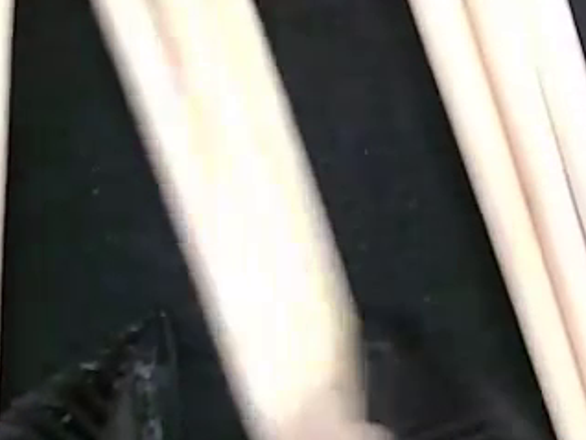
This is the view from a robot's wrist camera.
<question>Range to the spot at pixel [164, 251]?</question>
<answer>11.3 centimeters</answer>
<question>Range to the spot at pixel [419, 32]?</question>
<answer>10.3 centimeters</answer>
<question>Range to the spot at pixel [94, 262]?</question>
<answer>11.3 centimeters</answer>
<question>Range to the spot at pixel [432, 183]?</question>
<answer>11.1 centimeters</answer>
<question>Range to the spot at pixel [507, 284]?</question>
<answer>11.7 centimeters</answer>
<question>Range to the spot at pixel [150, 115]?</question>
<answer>10.5 centimeters</answer>
